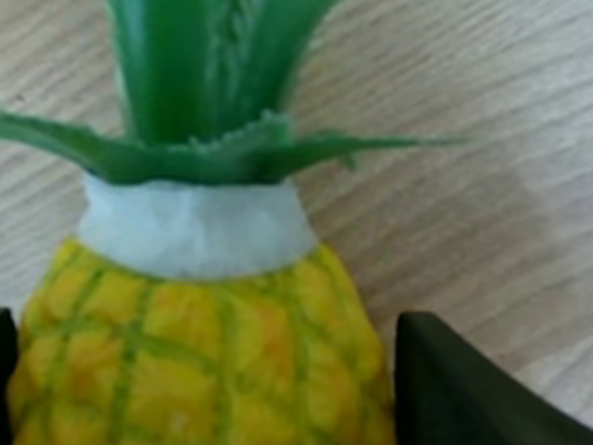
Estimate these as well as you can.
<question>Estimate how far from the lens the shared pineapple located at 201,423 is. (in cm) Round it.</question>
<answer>About 9 centimeters from the camera.</answer>
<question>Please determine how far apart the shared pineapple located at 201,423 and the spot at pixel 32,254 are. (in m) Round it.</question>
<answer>roughly 0.07 meters</answer>
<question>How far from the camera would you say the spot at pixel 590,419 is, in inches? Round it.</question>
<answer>5 inches, roughly.</answer>
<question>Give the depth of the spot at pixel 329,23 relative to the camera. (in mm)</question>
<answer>Looks like 137 millimeters.</answer>
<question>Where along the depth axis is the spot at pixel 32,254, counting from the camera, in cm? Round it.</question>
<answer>Depth: 15 centimeters.</answer>
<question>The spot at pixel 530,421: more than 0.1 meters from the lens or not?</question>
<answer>no</answer>
